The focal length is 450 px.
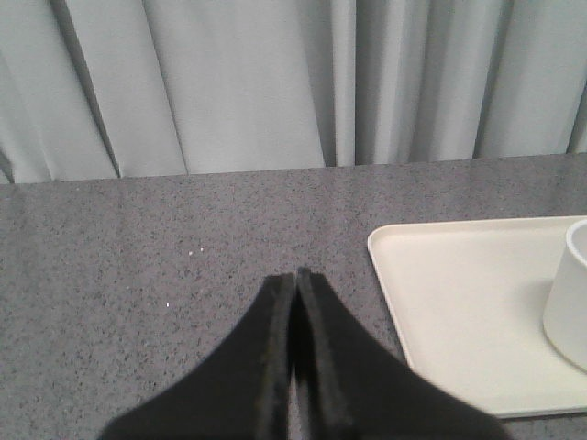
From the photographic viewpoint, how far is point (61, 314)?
39.6 cm

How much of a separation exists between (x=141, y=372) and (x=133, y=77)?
1.128 feet

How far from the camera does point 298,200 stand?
1.814ft

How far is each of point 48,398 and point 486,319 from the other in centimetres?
34.3

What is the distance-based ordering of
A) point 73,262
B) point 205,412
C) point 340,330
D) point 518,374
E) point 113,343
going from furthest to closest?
point 73,262
point 113,343
point 518,374
point 340,330
point 205,412

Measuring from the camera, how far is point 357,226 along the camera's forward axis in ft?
1.64

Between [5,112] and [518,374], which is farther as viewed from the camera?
[5,112]

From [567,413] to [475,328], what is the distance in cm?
8.4

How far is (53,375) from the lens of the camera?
13.48 inches

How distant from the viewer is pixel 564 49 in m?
0.58

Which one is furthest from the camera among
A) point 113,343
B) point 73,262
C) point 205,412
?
point 73,262

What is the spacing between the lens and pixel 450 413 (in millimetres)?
61

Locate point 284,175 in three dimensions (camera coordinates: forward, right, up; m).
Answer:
(0.609, -0.013, 0.033)

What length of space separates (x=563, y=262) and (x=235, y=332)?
31.8 centimetres

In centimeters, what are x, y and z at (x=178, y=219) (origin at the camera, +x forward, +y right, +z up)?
(52.0, -13.4, -2.3)

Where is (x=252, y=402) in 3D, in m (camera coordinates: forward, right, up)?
(0.063, -0.006, -0.028)

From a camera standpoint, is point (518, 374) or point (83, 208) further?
point (83, 208)

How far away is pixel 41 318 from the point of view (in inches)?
15.46

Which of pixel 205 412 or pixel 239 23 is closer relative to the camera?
pixel 205 412

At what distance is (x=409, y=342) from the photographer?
14.05 inches

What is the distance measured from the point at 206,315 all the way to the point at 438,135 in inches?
16.85

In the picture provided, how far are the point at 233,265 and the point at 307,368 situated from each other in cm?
36.4

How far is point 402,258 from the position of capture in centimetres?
44.7
